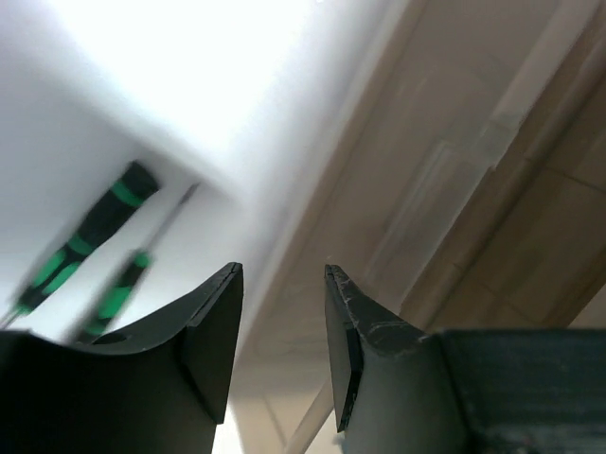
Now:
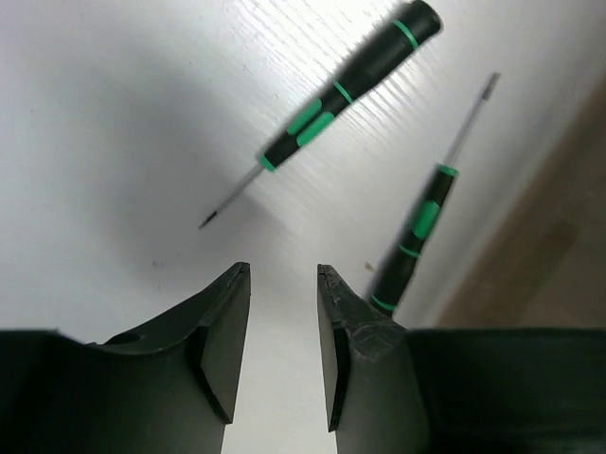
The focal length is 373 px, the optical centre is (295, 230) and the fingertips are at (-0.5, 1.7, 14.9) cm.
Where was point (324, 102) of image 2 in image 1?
[67, 256]
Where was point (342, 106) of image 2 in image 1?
[83, 257]
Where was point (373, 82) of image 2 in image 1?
[109, 234]
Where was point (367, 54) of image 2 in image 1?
[91, 216]
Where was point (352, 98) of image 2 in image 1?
[92, 250]
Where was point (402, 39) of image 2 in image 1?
[118, 202]
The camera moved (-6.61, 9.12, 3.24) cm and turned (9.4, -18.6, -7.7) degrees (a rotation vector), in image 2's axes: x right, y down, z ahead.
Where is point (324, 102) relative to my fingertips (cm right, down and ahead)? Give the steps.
Same point in image 1: (67, 256)
Lens distortion: small
With the camera's turn undone = (67, 256) rotated by (-9.4, 18.6, 7.7) degrees = (202, 292)
Shift in y = 292 - 102 = 190 px
Pixels from centre = 292 - 230 = 62 px
Depth = (focal length · move down - pixels from centre · move ahead) / shift = (373 · 9.12 - 62 · 3.24) / 190 = (3401.76 - 200.88) / 190 = 3200.88 / 190 = 16.8 cm
Right of the camera = (x - centre x) · depth / focal length = (324 - 295) · 16.8 / 373 = 1.3 cm
Down from the camera = (y - centre y) · depth / focal length = (102 - 230) · 16.8 / 373 = -5.8 cm
Offset = (right, down, depth) - fingertips = (1.3, -5.8, 16.8) - (-0.5, 1.7, 14.9) = (1.8, -7.5, 1.9) cm
Would the fingertips close on that exact spot? no
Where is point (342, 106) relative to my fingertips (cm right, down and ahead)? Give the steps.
Same point in image 1: (83, 257)
Lens distortion: small
With the camera's turn undone = (83, 257) rotated by (-9.4, 18.6, 7.7) degrees = (215, 295)
Shift in y = 295 - 106 = 189 px
Pixels from centre = 295 - 230 = 65 px
Depth = (focal length · move down - pixels from centre · move ahead) / shift = (373 · 9.12 - 65 · 3.24) / 189 = (3401.76 - 210.6) / 189 = 3191.16 / 189 = 16.9 cm
Right of the camera = (x - centre x) · depth / focal length = (342 - 295) · 16.9 / 373 = 2.1 cm
Down from the camera = (y - centre y) · depth / focal length = (106 - 230) · 16.9 / 373 = -5.6 cm
Offset = (right, down, depth) - fingertips = (2.1, -5.6, 16.9) - (-0.5, 1.7, 14.9) = (2.6, -7.3, 2.0) cm
Would the fingertips close on that exact spot? no
